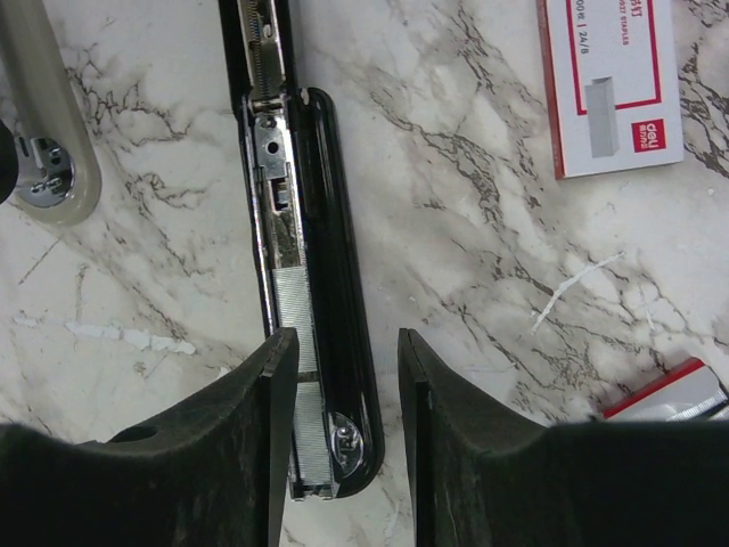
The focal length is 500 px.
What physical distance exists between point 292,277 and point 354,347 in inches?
1.35

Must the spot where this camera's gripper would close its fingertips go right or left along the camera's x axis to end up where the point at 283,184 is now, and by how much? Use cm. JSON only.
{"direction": "left", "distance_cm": 2.3}

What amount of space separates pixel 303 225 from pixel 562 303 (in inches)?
3.88

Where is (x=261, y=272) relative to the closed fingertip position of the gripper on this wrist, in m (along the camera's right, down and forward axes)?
(-0.032, -0.020, 0.024)

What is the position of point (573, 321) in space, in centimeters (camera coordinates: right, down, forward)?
(7.7, 1.8, 18.2)

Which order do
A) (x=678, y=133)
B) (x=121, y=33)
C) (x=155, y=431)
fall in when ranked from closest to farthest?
(x=155, y=431), (x=678, y=133), (x=121, y=33)

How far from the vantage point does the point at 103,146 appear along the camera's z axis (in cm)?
20.6

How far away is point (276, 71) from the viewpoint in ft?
0.542

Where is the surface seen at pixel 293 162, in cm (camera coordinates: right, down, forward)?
(-2.4, -3.8, 16.7)

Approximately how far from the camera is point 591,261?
17.9 cm

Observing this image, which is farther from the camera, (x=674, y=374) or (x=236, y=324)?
(x=236, y=324)

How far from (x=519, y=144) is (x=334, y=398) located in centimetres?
11.3

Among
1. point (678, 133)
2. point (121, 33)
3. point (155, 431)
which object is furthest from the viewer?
point (121, 33)

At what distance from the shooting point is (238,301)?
202 millimetres

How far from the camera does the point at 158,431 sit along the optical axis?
74 mm

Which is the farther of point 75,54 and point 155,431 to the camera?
point 75,54

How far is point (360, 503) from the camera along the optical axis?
201 millimetres

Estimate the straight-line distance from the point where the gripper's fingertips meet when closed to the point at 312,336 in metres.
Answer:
0.025

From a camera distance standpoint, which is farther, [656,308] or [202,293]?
[202,293]

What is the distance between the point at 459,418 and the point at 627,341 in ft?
0.425

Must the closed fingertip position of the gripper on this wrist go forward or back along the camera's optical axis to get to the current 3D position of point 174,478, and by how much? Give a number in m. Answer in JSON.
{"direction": "back", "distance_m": 0.097}

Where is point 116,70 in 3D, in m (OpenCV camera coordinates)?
(-0.102, -0.083, 0.202)

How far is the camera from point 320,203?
173 millimetres

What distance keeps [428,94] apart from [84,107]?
143 mm

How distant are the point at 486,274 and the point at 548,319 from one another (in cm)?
2.8

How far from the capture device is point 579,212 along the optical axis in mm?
178

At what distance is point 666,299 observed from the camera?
0.577ft
